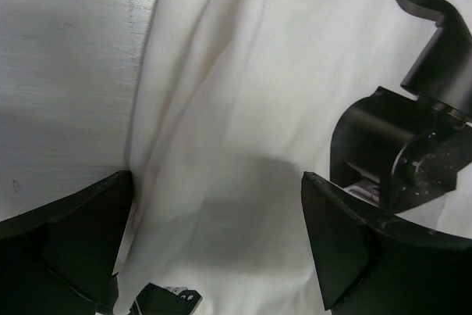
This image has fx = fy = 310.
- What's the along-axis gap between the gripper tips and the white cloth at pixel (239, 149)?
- ~0.5 inches.
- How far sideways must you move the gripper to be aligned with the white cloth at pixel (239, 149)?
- Right by 0.5 inches.
